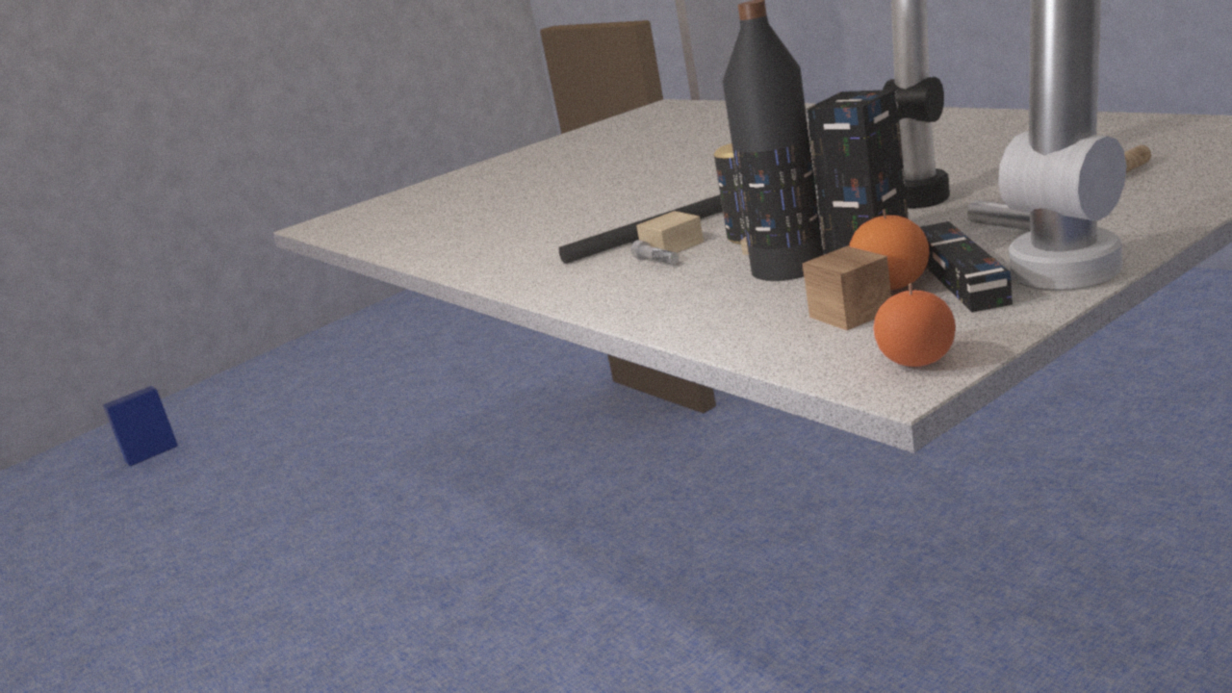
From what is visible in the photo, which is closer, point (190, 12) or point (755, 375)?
point (755, 375)

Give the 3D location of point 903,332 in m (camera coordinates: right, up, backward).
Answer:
(0.255, 0.012, -0.986)

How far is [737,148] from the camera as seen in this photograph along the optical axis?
4.124ft

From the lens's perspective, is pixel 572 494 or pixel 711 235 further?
pixel 572 494

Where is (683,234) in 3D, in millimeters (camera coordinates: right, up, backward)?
(90, 148, -1464)

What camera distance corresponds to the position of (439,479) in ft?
9.890

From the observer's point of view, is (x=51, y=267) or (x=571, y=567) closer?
(x=571, y=567)

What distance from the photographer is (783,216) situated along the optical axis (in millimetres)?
1261

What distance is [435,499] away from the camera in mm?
2917

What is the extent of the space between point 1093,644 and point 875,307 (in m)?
1.149

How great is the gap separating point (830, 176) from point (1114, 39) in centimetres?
247.3

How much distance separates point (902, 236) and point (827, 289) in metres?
0.106

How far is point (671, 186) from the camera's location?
179.2 cm

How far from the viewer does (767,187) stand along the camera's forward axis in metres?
1.251

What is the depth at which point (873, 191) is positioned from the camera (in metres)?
1.221

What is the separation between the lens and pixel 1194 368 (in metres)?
2.795

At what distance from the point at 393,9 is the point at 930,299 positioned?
3890 millimetres
